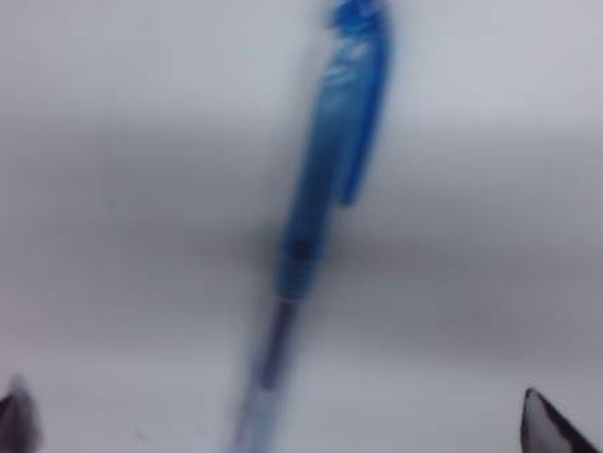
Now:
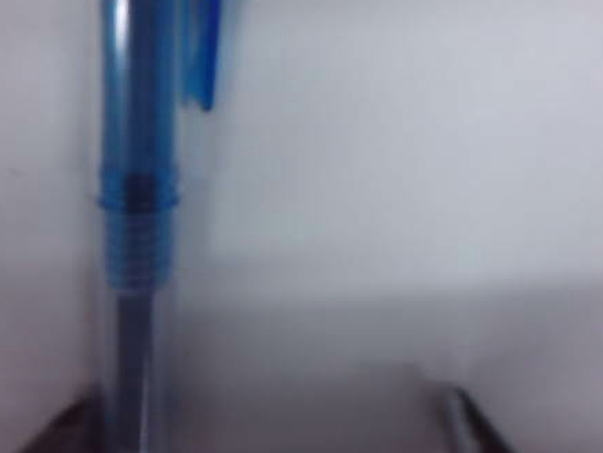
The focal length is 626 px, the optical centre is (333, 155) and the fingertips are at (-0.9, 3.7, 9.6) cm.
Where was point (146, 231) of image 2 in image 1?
[301, 269]
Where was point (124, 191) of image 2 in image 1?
[293, 246]
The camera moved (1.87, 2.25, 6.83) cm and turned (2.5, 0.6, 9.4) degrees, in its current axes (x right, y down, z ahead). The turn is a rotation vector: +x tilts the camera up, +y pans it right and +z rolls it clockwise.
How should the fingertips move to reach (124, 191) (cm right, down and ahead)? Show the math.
Match in image 1: (293, 246)
Lens distortion: small
Corrected for the turn = (293, 246) rotated by (-2.5, -0.6, -9.4) degrees = (304, 280)
Shift in x = 304 - 124 = 180 px
Pixels from centre = 304 - 333 = -29 px
Depth = (focal length · move right - pixels from centre · move ahead) / shift = (626 · 1.87 - (-29) · 6.83) / 180 = (1170.62 - (-198.07)) / 180 = 1368.69 / 180 = 7.6 cm
Right of the camera = (x - centre x) · depth / focal length = (124 - 333) · 7.6 / 626 = -2.5 cm
Down from the camera = (y - centre y) · depth / focal length = (191 - 155) · 7.6 / 626 = 0.4 cm
Offset = (right, down, depth) - fingertips = (-2.5, 0.4, 7.6) - (-0.9, 3.7, 9.6) = (-1.6, -3.3, -2.0) cm
Between the fingers? no
